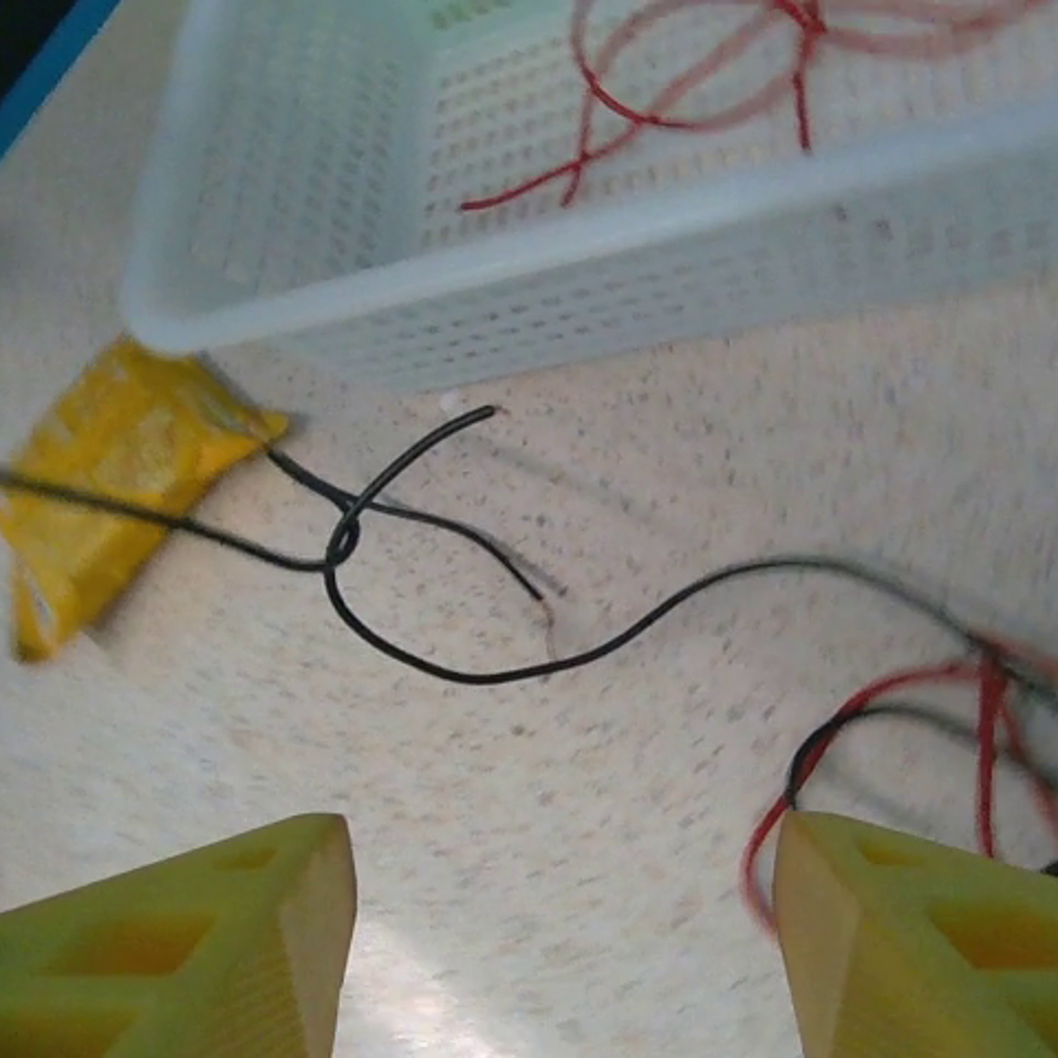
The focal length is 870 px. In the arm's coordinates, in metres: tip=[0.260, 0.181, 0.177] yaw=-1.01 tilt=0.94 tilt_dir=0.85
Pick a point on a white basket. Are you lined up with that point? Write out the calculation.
White basket: at (329, 133)
Where the gripper would land if lowered vertically: (787, 902)
Offset right in the image ≈ -0.145 m
Offset up in the image ≈ 0.299 m
Image right, in the arm's axes = (cos(yaw), sin(yaw)) = (cos(-1.01), sin(-1.01)) = (0.532, -0.847)
Image up, in the arm's axes = (-sin(yaw), cos(yaw)) = (0.847, 0.532)
Move = offset right · image right + offset up · image up = -0.145 · (0.532, -0.847) + 0.299 · (0.847, 0.532) = (0.176, 0.282) m
Goal = tip + move = (0.260, 0.181) + (0.176, 0.282) = (0.436, 0.463) m
Length of the move = √(0.176² + 0.282²) = 0.332 m
Lined up (within 0.02 m)? 0.332 ≥ 0.02, so no
